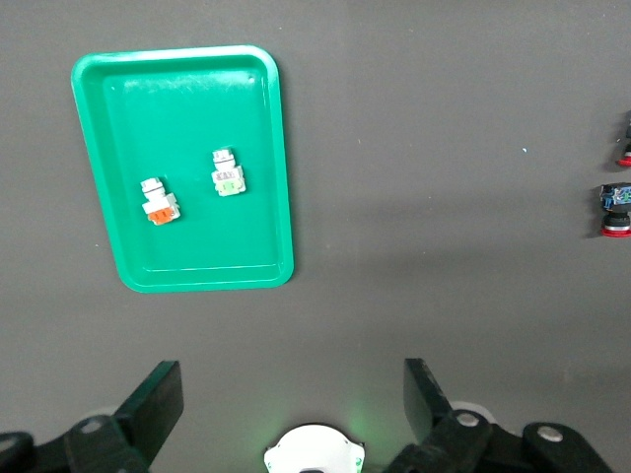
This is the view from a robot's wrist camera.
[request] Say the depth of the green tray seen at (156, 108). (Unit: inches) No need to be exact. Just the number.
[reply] 20
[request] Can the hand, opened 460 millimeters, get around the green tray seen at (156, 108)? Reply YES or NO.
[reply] YES
